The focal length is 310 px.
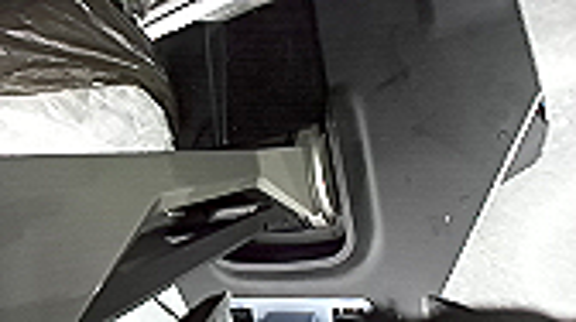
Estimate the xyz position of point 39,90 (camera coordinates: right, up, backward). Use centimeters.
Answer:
(-21.4, 6.1, -26.7)

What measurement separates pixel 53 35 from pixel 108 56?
0.047 m

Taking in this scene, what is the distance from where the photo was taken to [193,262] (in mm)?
206

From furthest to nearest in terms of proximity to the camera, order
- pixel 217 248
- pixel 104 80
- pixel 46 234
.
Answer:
pixel 104 80
pixel 217 248
pixel 46 234

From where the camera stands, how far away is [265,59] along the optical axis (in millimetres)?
501

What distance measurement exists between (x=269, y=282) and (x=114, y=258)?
0.336 meters

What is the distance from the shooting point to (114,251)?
0.147m

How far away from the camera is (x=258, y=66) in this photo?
1.672 feet

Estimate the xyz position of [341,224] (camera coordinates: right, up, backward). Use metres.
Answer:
(0.073, -0.086, -0.424)

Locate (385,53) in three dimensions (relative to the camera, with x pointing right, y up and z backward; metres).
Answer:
(0.139, 0.154, -0.440)

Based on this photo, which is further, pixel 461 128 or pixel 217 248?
pixel 461 128

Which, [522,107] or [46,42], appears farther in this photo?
[522,107]

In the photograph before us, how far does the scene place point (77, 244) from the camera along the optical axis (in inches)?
5.02

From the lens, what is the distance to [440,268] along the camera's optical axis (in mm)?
395

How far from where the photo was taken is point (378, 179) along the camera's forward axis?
1.390ft

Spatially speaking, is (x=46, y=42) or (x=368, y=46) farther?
(x=368, y=46)

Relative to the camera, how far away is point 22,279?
0.324 ft

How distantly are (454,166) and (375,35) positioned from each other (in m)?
0.211

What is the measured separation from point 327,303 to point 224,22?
48.9cm

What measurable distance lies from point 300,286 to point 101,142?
0.305 metres

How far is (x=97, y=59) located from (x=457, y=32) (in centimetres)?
43.6

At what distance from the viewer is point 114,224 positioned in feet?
0.486

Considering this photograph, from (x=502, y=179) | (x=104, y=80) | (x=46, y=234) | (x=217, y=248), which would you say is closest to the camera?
(x=46, y=234)
